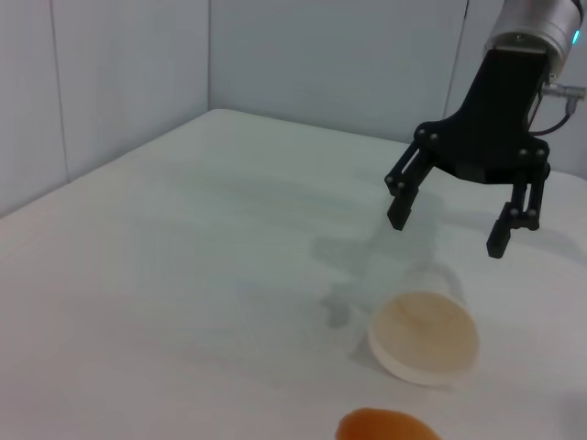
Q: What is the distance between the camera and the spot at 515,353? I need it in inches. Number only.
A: 17.2
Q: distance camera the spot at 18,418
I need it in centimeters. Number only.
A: 32.6
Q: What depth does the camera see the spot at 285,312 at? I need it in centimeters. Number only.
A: 44.8
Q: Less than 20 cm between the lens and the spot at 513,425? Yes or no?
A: No.
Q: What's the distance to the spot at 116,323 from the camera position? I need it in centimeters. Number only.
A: 41.3
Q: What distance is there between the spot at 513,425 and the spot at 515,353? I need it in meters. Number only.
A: 0.082
